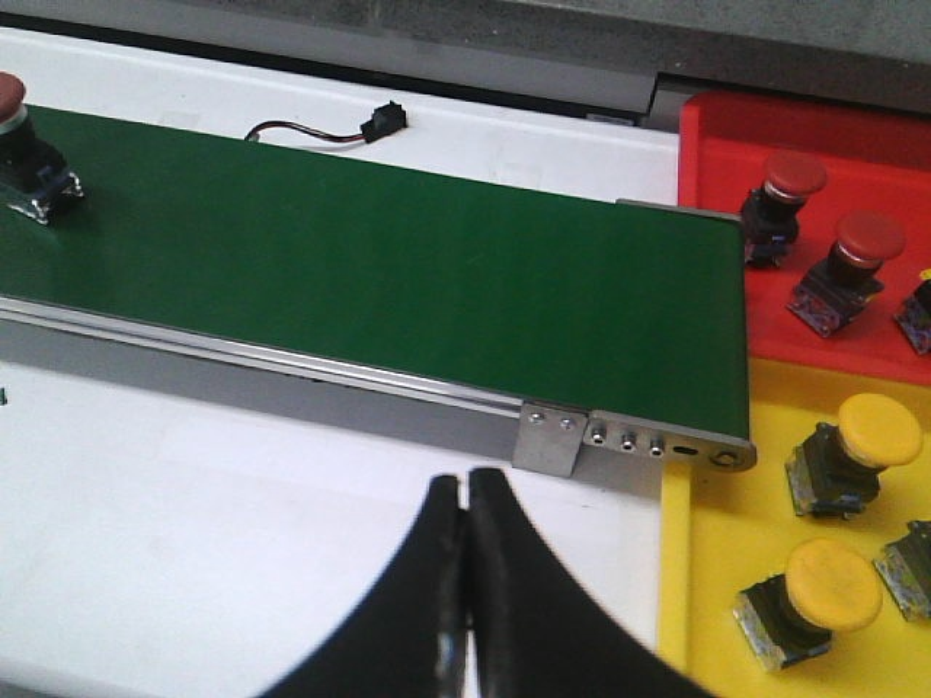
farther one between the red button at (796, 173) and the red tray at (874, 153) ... The red tray.
